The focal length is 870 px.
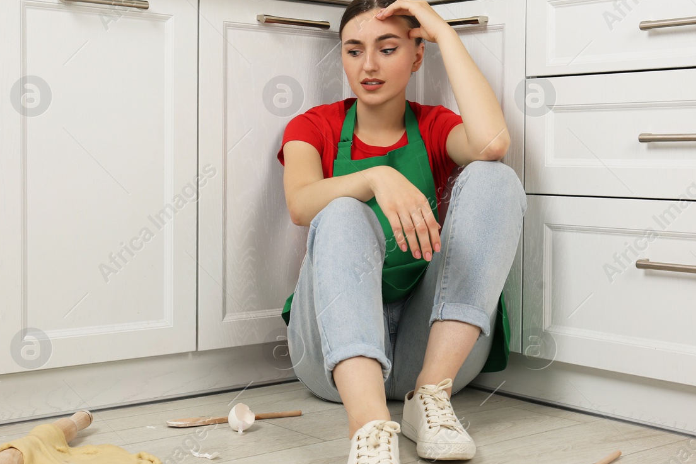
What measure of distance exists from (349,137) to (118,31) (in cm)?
46

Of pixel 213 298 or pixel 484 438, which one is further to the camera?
pixel 213 298

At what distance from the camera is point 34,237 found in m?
1.53

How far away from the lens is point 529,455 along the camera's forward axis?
133 cm

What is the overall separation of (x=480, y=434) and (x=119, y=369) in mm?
689

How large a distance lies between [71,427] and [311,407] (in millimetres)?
441

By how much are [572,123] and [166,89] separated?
0.76 metres

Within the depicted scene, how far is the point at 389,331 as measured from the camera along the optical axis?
1.59m

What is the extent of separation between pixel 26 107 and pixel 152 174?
25 cm

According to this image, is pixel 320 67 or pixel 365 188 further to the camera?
pixel 320 67

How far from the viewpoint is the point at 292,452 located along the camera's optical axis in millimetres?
1368

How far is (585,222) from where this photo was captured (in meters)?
1.53

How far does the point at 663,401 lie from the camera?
147 centimetres

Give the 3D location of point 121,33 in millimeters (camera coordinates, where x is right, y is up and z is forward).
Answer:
(-408, 359, 1599)

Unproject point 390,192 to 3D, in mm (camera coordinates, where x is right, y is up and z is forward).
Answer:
(65, 60, 1317)

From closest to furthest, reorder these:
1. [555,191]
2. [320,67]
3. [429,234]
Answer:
[429,234] → [555,191] → [320,67]

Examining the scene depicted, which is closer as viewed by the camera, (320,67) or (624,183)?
(624,183)

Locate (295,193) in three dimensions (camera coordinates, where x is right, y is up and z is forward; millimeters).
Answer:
(-92, 68, 1532)

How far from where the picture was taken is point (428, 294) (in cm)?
153

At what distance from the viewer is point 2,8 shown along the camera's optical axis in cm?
148

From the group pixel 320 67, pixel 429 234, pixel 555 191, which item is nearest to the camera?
pixel 429 234

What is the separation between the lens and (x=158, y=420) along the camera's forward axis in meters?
1.57

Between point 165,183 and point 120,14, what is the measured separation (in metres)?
0.32
